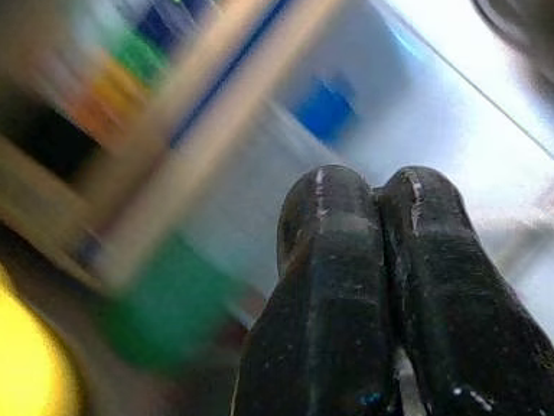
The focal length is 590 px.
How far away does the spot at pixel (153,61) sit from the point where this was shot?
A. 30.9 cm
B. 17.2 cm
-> A
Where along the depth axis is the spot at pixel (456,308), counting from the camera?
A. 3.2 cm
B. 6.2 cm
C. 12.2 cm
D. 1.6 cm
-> B
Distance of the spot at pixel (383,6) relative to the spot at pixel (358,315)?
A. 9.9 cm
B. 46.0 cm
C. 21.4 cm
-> B
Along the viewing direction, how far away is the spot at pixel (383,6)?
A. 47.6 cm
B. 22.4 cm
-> A
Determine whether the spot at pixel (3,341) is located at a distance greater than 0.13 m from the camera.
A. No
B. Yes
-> B
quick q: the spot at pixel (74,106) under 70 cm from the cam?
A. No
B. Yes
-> B
